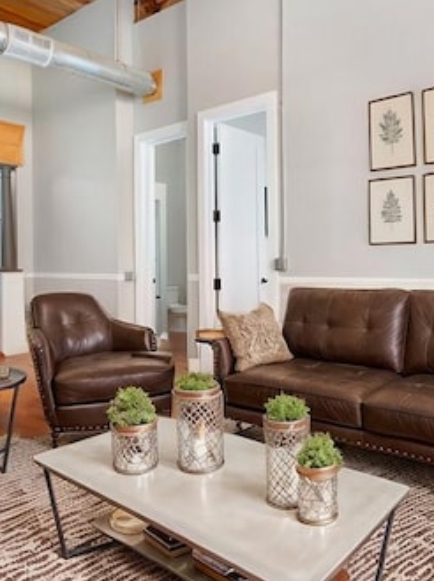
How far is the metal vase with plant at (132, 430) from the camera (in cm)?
186.4
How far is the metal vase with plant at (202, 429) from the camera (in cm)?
185.4
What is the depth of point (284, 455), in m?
1.63
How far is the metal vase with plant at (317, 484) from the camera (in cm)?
148.3
